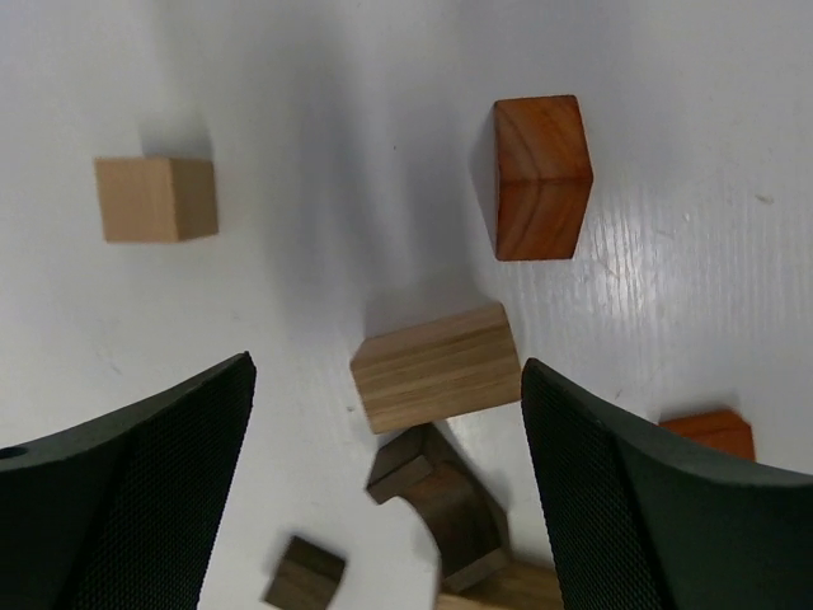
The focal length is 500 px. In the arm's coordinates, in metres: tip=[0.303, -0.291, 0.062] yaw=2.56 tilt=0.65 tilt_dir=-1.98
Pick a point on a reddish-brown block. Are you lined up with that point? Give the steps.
Reddish-brown block: pixel (543, 158)
Going straight down, the gripper lands at: (404, 328)
Gap right in the image ≈ 0.046 m
Gap up in the image ≈ 0.063 m
Image right, in the arm's axes = (cos(yaw), sin(yaw)) = (cos(2.56), sin(2.56)) = (-0.836, 0.549)
Image up, in the arm's axes = (-sin(yaw), cos(yaw)) = (-0.549, -0.836)
Move = gap right * image right + gap up * image up = 0.046 * (-0.836, 0.549) + 0.063 * (-0.549, -0.836) = (-0.073, -0.027) m
New position = tip + move = (0.303, -0.291) + (-0.073, -0.027) = (0.230, -0.318) m
Distance to move = sqrt((-0.073)^2 + (-0.027)^2) = 0.078 m
Lined up (within 0.02 m)? 0.078 >= 0.02, so no
